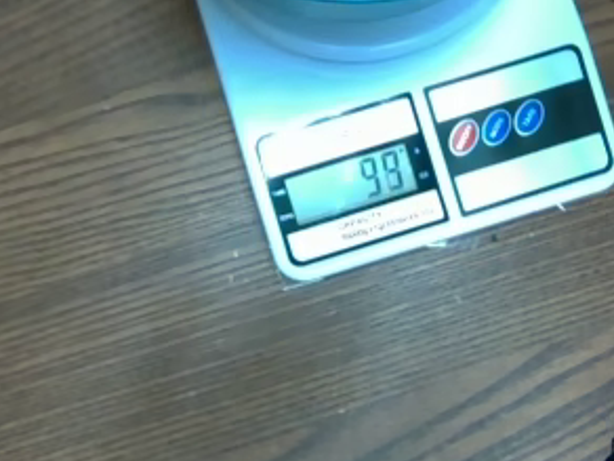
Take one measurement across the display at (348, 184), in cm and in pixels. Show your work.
Real size: about 5.1 cm
Opposite edges: (292, 203), (411, 165)
Size in the image = sqrt((411 - 292)^2 + (203 - 165)^2) = 125 px
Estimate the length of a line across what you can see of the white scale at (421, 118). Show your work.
Real size: about 15.2 cm
Opposite edges: (234, 122), (581, 21)
Size in the image = sqrt((581 - 234)^2 + (122 - 21)^2) = 361 px
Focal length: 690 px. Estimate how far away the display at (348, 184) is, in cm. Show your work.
Distance = focal length * real size / size in the image = 690 * 5.1 / 125 = 28.2 cm
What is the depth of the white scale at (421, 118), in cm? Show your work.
Distance = focal length * real size / size in the image = 690 * 15.2 / 361 = 29.1 cm
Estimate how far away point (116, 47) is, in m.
0.310
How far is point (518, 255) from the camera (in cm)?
29.5
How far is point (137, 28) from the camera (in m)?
0.310
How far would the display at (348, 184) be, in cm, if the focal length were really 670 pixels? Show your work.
Distance = focal length * real size / size in the image = 670 * 5.1 / 125 = 27.3 cm
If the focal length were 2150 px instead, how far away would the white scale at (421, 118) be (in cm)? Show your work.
Distance = focal length * real size / size in the image = 2150 * 15.2 / 361 = 90.5 cm
